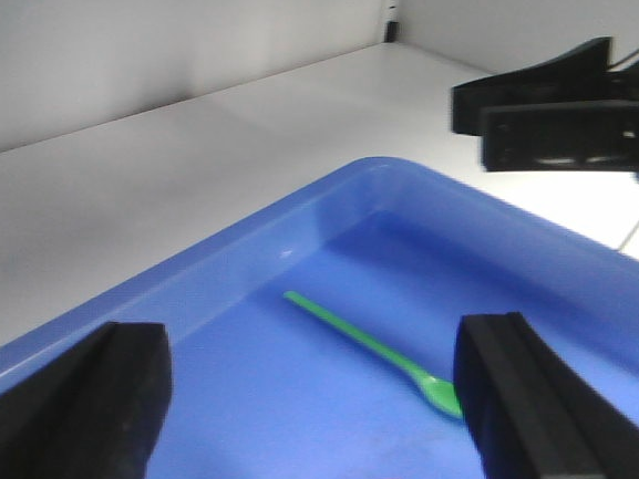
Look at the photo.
Prompt: What's the distance to the green spoon @ 440,394 from the camera position? Measure in centimetres.
Response: That's 25.0 cm.

Prompt: At what distance from the camera does the spot at 406,198 appear? Measure in centimetres.
Response: Roughly 35.8 cm.

Prompt: The spot at 505,420 vs the spot at 311,87: is the first one nearer the camera? Yes or no?
Response: yes

Prompt: I'd like to know which is nearer the camera: the spot at 61,377 or the spot at 527,132.
Response: Closer: the spot at 61,377

Prompt: From the green spoon @ 440,394, how far is the spot at 421,443? Measure in centimetres.
Response: approx 2.4 cm

Prompt: Report the depth value at the spot at 131,122. Measure in centimetres.
Response: It's about 46.2 cm away.

Prompt: Quick one: depth of the spot at 421,443? Measure in centimetres.
Response: 23.7 cm from the camera.

Prompt: How far off is the spot at 406,198 from the spot at 61,377? Measure in centimetres.
Response: Straight line: 29.4 cm.

